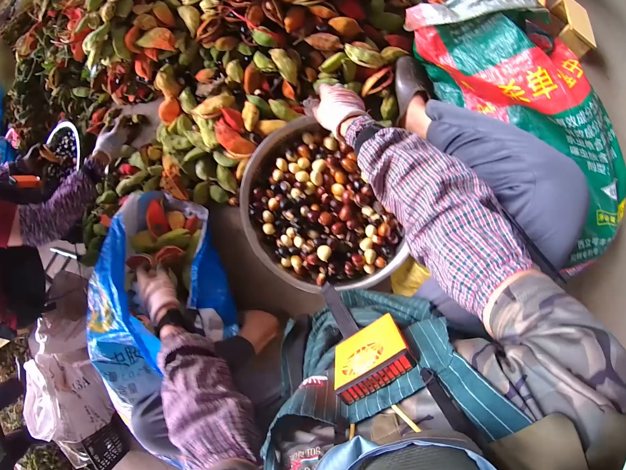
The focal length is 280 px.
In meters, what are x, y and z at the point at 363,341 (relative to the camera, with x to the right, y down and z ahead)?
(0.060, 0.126, 0.315)

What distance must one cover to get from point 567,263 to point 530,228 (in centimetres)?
32.7

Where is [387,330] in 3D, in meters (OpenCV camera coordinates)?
(0.086, 0.109, 0.306)

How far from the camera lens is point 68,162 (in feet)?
2.01

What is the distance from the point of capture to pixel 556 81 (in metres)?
0.28

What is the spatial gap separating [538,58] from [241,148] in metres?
0.60

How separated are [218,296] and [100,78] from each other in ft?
2.36

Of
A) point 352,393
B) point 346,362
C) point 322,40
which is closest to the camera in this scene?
point 352,393

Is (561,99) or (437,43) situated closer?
(561,99)

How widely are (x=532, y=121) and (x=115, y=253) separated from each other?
87.8 cm

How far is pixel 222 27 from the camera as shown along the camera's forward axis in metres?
0.47

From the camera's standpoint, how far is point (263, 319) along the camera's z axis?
22.86 inches

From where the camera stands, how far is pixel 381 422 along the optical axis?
0.675 feet

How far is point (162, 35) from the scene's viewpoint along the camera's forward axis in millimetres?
436

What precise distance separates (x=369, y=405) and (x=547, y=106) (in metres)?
0.54

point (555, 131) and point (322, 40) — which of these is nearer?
point (555, 131)

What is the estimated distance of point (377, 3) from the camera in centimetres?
49.1

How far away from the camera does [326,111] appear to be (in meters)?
0.43

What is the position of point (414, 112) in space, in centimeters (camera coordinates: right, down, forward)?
(20.3, -24.6, 50.1)

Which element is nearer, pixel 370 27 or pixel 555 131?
pixel 555 131

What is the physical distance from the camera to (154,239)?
1.842 feet

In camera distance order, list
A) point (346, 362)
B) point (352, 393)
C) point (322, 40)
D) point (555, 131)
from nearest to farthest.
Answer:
point (352, 393), point (346, 362), point (555, 131), point (322, 40)

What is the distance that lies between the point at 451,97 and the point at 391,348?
1.782 feet
